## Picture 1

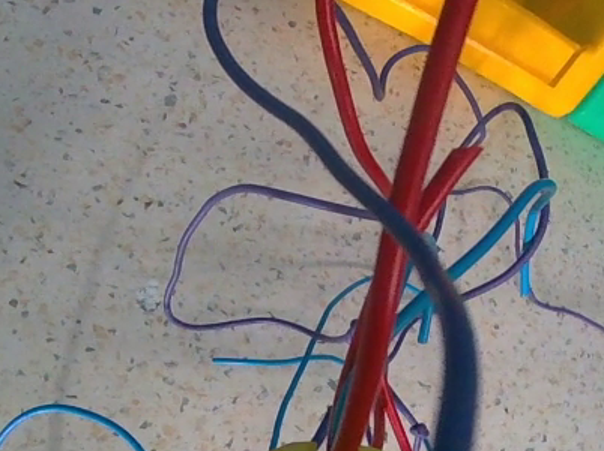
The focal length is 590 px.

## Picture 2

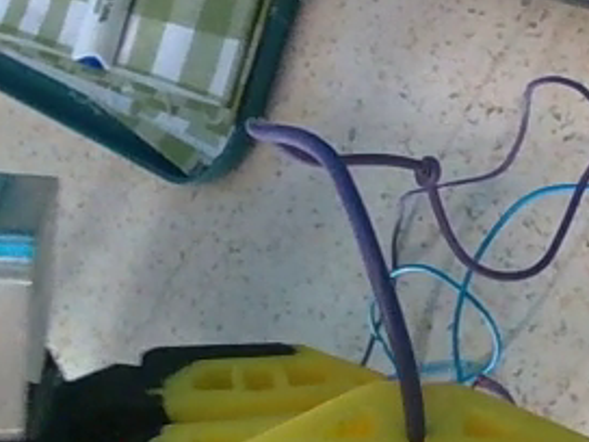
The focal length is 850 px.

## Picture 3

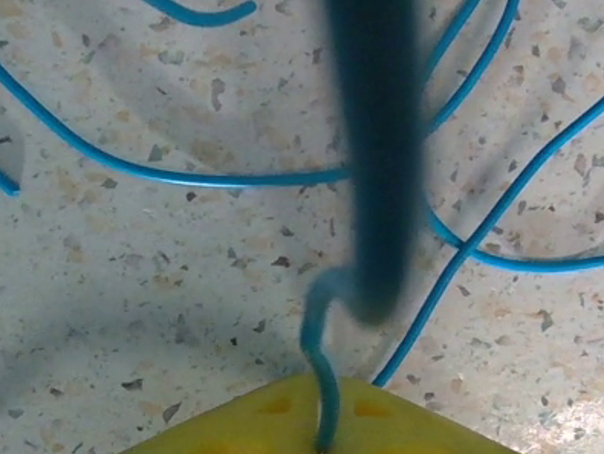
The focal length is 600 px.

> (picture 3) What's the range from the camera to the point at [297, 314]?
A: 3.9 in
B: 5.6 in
A
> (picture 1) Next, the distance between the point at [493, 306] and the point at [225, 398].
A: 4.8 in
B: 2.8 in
A
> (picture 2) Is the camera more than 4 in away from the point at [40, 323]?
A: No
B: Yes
B
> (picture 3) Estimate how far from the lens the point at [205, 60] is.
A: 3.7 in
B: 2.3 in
A
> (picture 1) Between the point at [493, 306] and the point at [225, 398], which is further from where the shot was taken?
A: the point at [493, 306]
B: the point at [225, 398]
A
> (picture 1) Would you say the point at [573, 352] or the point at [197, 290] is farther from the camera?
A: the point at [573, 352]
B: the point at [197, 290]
A
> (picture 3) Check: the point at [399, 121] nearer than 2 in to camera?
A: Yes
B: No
B
